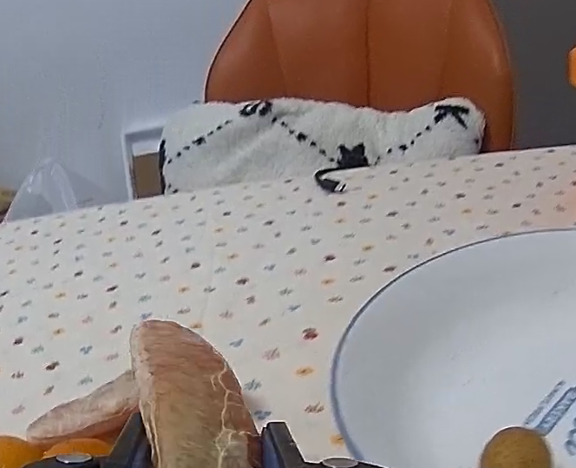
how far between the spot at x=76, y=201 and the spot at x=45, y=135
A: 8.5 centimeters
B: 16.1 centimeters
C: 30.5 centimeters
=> C: 30.5 centimeters
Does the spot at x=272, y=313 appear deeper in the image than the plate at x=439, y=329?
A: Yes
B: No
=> A: Yes
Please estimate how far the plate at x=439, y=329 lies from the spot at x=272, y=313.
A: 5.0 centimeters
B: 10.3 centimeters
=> B: 10.3 centimeters
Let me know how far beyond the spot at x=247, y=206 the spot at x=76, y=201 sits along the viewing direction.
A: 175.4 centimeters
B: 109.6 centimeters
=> B: 109.6 centimeters
